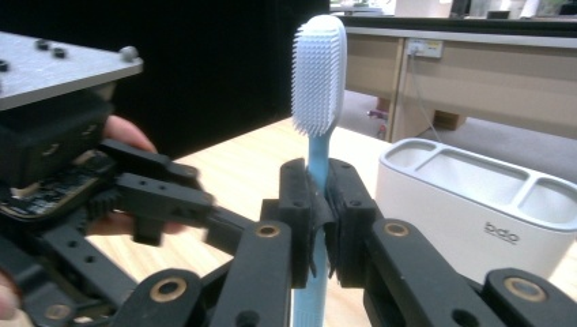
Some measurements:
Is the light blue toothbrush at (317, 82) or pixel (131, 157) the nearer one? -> Going with the light blue toothbrush at (317, 82).
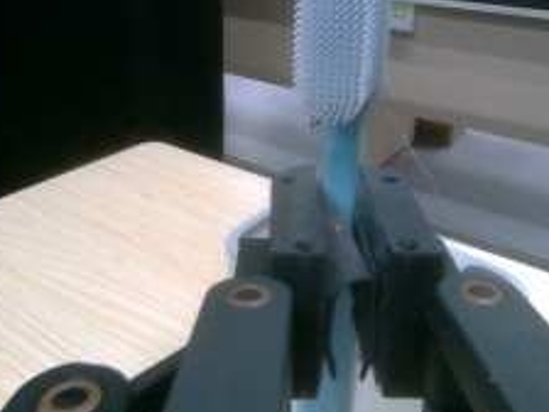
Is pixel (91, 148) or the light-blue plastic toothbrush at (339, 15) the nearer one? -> Going with the light-blue plastic toothbrush at (339, 15).
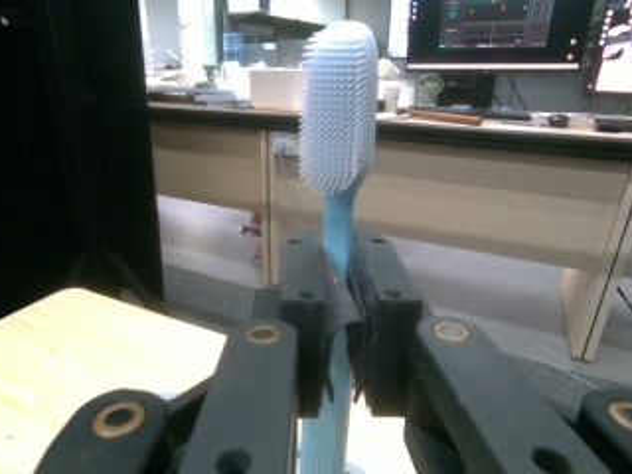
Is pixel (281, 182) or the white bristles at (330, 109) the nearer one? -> Going with the white bristles at (330, 109).
